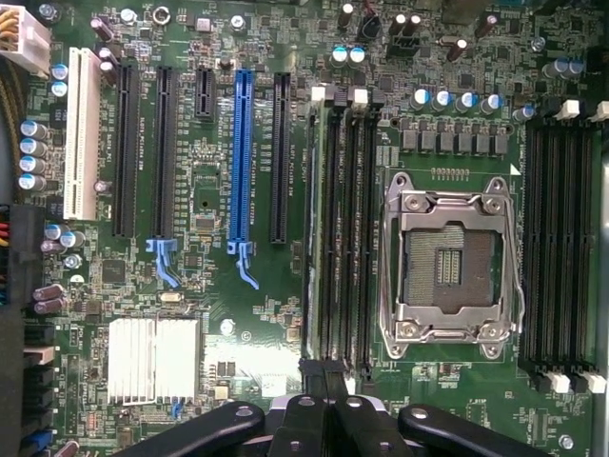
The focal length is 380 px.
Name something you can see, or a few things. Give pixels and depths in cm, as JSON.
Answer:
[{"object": "socket", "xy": [447, 267], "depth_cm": 21.0}, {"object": "ram", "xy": [310, 238], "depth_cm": 20.6}]

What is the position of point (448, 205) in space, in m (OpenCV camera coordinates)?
(0.080, -0.015, 0.207)

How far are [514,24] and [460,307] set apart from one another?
0.546ft

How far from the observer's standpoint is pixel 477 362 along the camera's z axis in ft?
0.700

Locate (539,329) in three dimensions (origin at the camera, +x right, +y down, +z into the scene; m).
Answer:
(0.135, 0.056, 0.213)

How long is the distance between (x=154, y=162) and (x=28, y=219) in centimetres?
6.7

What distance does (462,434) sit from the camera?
0.081 meters

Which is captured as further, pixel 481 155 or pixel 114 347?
pixel 481 155

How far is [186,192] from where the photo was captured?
204mm

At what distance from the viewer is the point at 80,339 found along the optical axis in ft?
0.657

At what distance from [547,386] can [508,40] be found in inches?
7.68

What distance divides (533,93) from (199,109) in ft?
0.624

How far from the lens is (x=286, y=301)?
0.207 metres

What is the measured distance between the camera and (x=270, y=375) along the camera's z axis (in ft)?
0.677

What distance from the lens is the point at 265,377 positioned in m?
0.206

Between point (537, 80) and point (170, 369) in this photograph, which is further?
point (537, 80)

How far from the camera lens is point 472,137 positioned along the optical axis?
21.1cm
